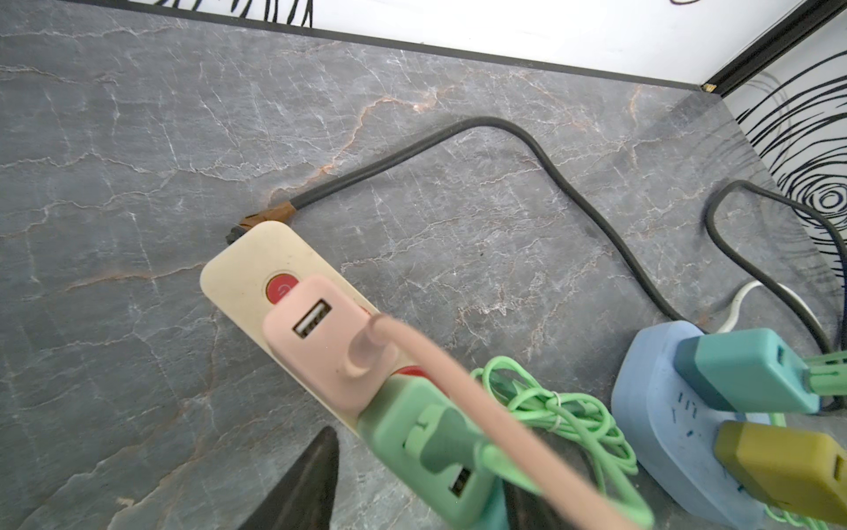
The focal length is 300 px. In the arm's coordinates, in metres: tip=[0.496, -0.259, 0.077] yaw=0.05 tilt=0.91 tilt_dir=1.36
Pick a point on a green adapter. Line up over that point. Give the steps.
Green adapter: at (454, 490)
Spot straight below the gripper: (420, 436)
Error right in the image ≈ 0.008 m
Error up in the image ≈ -0.012 m
Image right, in the arm's axes = (cos(yaw), sin(yaw)) = (cos(0.05), sin(0.05)) = (0.999, 0.050)
Image up, in the arm's axes = (-sin(yaw), cos(yaw)) = (-0.050, 0.999)
Move = error right × image right + error up × image up = 0.008 × (0.999, 0.050) + (-0.012) × (-0.050, 0.999) = (0.009, -0.012) m
Goal = tip + move = (0.496, -0.259) + (0.009, -0.012) = (0.505, -0.271) m
Distance to move = √(0.009² + (-0.012)²) = 0.015 m
Lined up to begin with (within 0.02 m)? 0.015 < 0.02, so yes
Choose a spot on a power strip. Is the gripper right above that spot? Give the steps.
Power strip: at (668, 425)
Spot straight below the gripper: (420, 436)
Error right in the image ≈ 0.172 m
Error up in the image ≈ -0.004 m
Image right, in the arm's axes = (cos(yaw), sin(yaw)) = (cos(0.05), sin(0.05)) = (0.999, 0.050)
Image up, in the arm's axes = (-sin(yaw), cos(yaw)) = (-0.050, 0.999)
Move = error right × image right + error up × image up = 0.172 × (0.999, 0.050) + (-0.004) × (-0.050, 0.999) = (0.172, 0.005) m
Goal = tip + move = (0.496, -0.259) + (0.172, 0.005) = (0.668, -0.254) m
Distance to move = √(0.172² + 0.005²) = 0.172 m
Lined up (within 0.02 m)? 0.172 ≥ 0.02, so no
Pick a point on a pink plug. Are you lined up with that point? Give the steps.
Pink plug: at (342, 365)
Spot straight below the gripper: (420, 436)
Error right in the image ≈ -0.027 m
Error up in the image ≈ 0.019 m
Image right, in the arm's axes = (cos(yaw), sin(yaw)) = (cos(0.05), sin(0.05)) = (0.999, 0.050)
Image up, in the arm's axes = (-sin(yaw), cos(yaw)) = (-0.050, 0.999)
Move = error right × image right + error up × image up = -0.027 × (0.999, 0.050) + 0.019 × (-0.050, 0.999) = (-0.028, 0.018) m
Goal = tip + move = (0.496, -0.259) + (-0.028, 0.018) = (0.468, -0.241) m
Distance to move = √((-0.028)² + 0.018²) = 0.033 m
Lined up (within 0.02 m)? 0.033 ≥ 0.02, so no
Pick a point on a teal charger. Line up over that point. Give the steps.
Teal charger: at (745, 372)
Spot straight below the gripper: (420, 436)
Error right in the image ≈ 0.191 m
Error up in the image ≈ 0.023 m
Image right, in the arm's axes = (cos(yaw), sin(yaw)) = (cos(0.05), sin(0.05)) = (0.999, 0.050)
Image up, in the arm's axes = (-sin(yaw), cos(yaw)) = (-0.050, 0.999)
Move = error right × image right + error up × image up = 0.191 × (0.999, 0.050) + 0.023 × (-0.050, 0.999) = (0.190, 0.033) m
Goal = tip + move = (0.496, -0.259) + (0.190, 0.033) = (0.686, -0.226) m
Distance to move = √(0.190² + 0.033²) = 0.193 m
Lined up to begin with (within 0.02 m)? 0.193 ≥ 0.02, so no
